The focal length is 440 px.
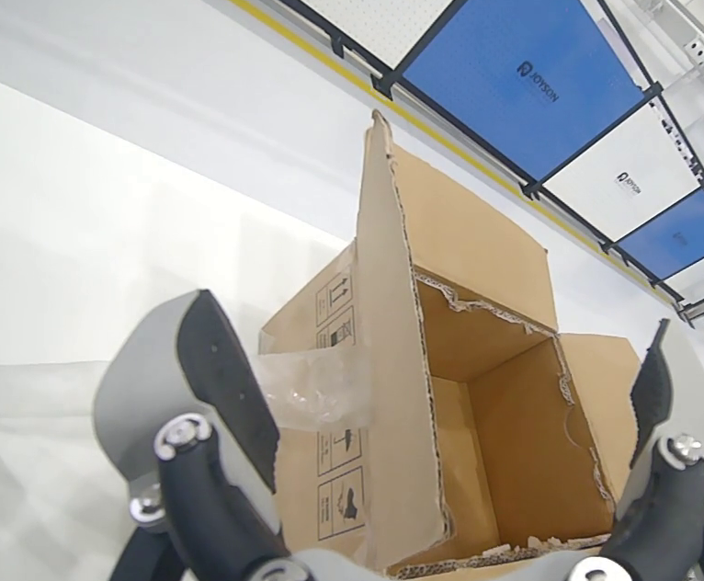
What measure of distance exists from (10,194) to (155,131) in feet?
3.604

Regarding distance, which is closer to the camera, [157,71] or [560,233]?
[157,71]

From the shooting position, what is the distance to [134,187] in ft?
1.498

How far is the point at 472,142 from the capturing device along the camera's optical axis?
2.851m

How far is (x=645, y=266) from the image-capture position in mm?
4085

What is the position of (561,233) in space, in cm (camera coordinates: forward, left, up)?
(321.5, -162.7, 45.0)

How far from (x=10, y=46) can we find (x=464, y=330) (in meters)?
1.393

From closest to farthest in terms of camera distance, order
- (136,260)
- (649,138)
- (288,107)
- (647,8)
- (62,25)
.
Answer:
(136,260)
(62,25)
(288,107)
(649,138)
(647,8)

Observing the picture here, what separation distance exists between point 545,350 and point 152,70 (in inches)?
59.31

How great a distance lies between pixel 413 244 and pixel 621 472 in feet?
1.100

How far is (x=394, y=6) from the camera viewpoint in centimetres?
214.6

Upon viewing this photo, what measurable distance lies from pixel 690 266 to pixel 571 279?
8.112 feet

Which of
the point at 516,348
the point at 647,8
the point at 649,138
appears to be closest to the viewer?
the point at 516,348

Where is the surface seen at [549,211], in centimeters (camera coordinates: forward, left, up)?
(326.4, -154.8, 63.0)

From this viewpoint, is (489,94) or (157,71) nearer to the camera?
(157,71)

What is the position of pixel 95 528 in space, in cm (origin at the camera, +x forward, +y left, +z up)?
(30.5, 16.5, -15.3)

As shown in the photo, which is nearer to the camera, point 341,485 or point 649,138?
point 341,485

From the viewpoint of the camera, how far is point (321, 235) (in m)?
0.586

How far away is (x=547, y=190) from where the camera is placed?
318.0cm

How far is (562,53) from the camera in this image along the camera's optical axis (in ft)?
7.591

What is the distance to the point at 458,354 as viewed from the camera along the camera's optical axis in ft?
1.674

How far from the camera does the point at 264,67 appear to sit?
6.130 feet

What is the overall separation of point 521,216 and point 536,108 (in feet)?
2.273
